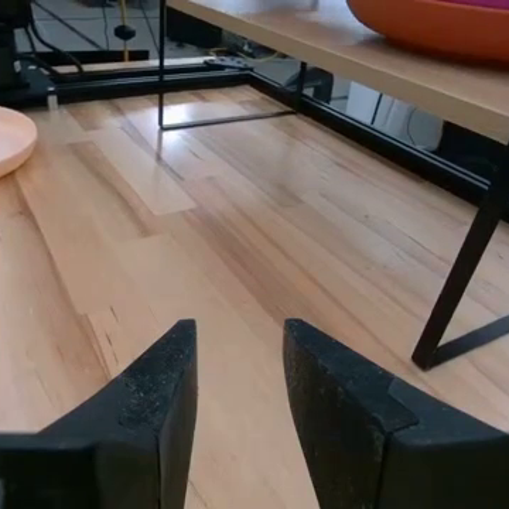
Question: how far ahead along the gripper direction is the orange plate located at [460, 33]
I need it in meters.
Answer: 0.17 meters along the approach axis.

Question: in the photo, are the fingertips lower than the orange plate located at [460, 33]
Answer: Yes.

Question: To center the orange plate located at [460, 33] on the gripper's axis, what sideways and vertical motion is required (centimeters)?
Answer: Move the gripper 12 centimeters to the right and 8 centimeters up.

